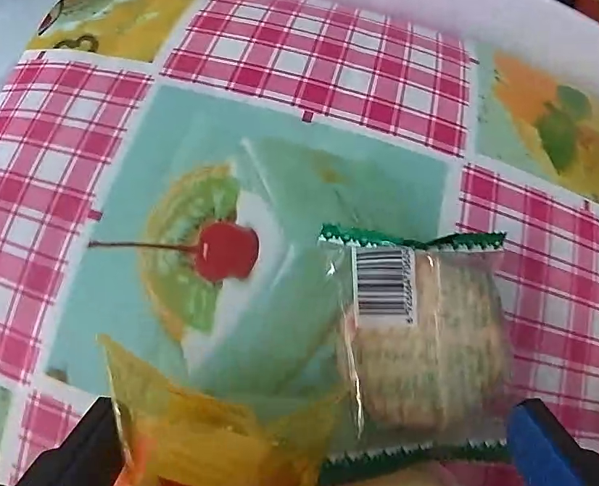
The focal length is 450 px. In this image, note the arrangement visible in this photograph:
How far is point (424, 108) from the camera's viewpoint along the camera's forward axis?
17.1 cm

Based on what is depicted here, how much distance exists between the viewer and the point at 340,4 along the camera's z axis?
0.659 ft

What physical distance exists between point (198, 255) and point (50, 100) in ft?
0.311

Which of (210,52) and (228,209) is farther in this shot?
(210,52)

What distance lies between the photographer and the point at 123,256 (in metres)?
0.139

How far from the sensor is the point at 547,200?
16.4 centimetres

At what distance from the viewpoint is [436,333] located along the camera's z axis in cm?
12.1

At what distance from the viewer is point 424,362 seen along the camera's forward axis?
118 mm

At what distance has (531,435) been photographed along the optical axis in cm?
8.9

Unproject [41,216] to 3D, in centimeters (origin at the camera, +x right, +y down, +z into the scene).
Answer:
(-9.2, -1.1, 14.0)

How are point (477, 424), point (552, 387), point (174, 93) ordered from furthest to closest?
point (174, 93) > point (552, 387) > point (477, 424)

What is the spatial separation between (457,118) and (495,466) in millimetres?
135

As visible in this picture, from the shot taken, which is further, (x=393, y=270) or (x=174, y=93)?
(x=174, y=93)

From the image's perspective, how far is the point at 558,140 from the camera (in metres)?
0.176

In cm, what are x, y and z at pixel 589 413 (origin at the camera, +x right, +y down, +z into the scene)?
(11.2, 6.4, 13.6)

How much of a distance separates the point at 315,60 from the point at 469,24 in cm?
9.7

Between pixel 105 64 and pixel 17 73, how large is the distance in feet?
0.157

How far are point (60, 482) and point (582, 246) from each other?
0.194 metres

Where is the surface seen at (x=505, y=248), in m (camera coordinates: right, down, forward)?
(0.077, 0.001, 0.155)

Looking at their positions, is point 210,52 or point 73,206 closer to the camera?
point 73,206

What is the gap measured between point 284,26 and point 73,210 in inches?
4.59

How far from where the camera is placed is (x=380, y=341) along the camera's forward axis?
0.393ft

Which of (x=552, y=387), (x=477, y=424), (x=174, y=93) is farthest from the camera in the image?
(x=174, y=93)
